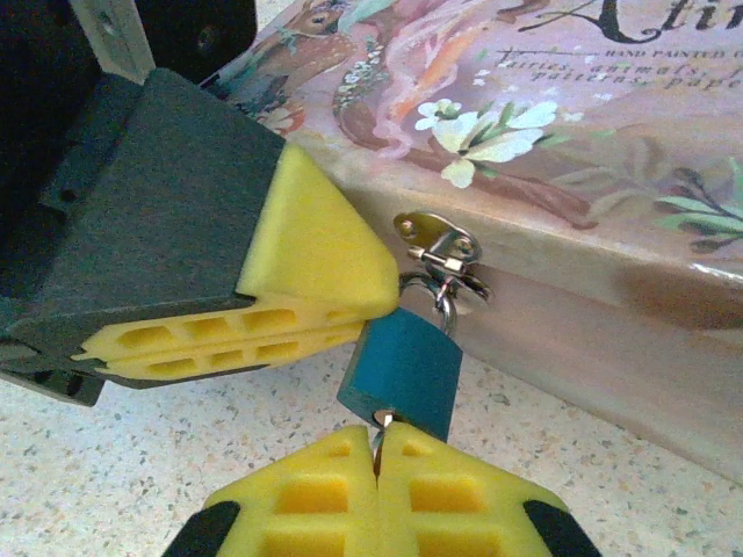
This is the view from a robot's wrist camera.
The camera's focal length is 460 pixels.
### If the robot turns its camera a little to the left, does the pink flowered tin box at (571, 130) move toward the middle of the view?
no

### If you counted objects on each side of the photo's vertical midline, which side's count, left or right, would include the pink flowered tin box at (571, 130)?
right

